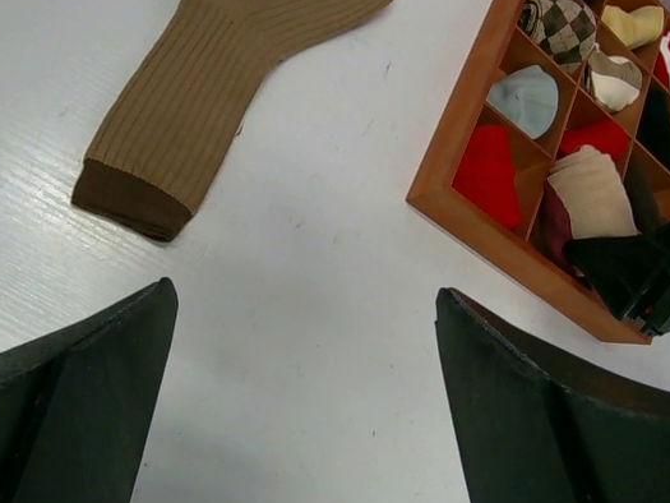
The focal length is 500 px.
[request] For this image, is the camera closer to pixel [55, 55] or not, when compared with pixel [114, 390]?
a: Yes
b: No
[reply] b
[request] For this image, is the camera closer to pixel [240, 310] or not, when compared with pixel [557, 493]?
a: Yes
b: No
[reply] b
[request] Could you tell me how far apart pixel [55, 55] and pixel [292, 472] really are?
a: 63.3 cm
b: 31.6 cm
[reply] b
[request] what depth is pixel [292, 472] at
a: 34.7 cm
b: 10.2 cm
c: 18.8 cm
d: 5.5 cm
[reply] a
[request] What's the distance from my viewpoint to pixel [243, 153]?
a: 58.1 cm
b: 35.4 cm
[reply] b
[request] pixel [309, 93] further than 80 cm from cam
a: No
b: Yes
[reply] a
[request] Report the point-to-point distance between pixel [240, 310] and pixel [309, 93].
a: 17.3 cm
b: 32.4 cm
[reply] a
[request] Distance from pixel [243, 153] to pixel [557, 493]?
a: 31.5 cm
b: 17.7 cm
[reply] a
